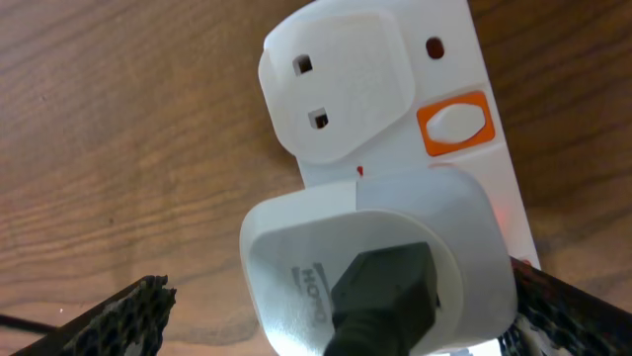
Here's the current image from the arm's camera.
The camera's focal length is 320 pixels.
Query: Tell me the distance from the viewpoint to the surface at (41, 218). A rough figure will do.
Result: 20 centimetres, roughly.
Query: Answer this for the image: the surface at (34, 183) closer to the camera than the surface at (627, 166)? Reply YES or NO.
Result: NO
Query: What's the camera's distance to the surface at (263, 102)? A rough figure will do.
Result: It's roughly 14 centimetres from the lens.
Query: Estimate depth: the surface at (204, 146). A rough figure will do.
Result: Close to 15 centimetres.
